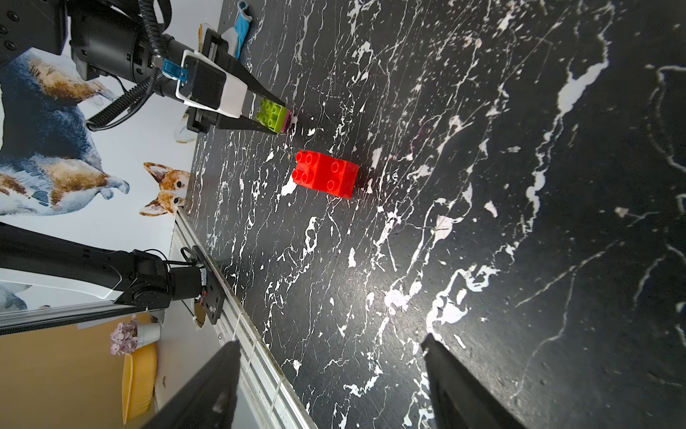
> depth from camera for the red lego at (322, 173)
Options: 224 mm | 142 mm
224 mm
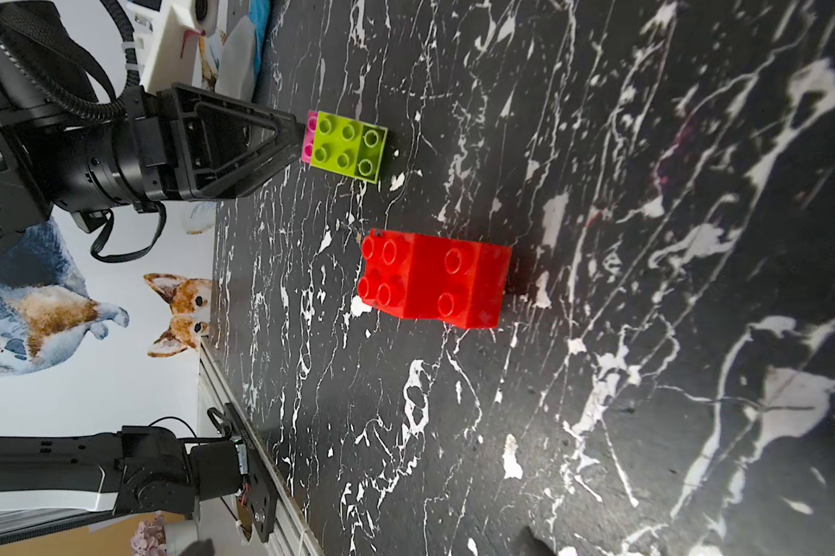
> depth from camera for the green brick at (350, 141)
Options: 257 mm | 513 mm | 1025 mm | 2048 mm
257 mm
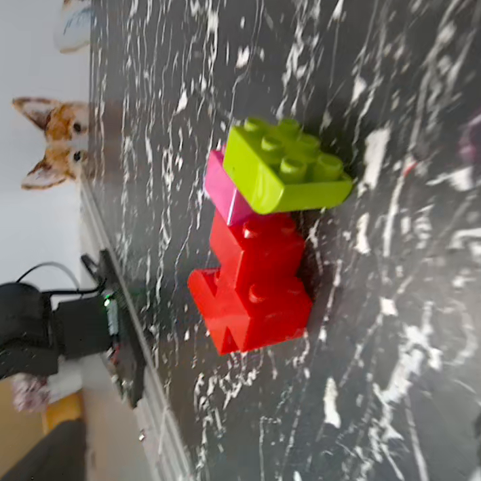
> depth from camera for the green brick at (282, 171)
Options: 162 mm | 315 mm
162 mm
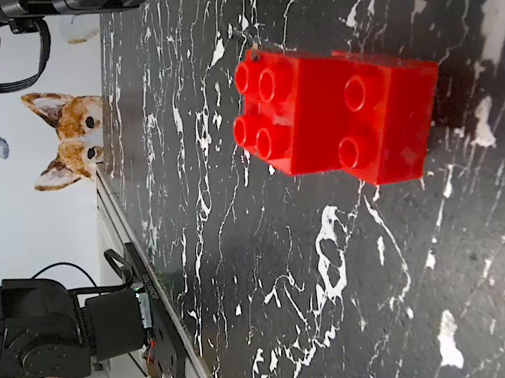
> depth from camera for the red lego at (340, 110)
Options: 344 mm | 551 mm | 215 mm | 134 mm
134 mm
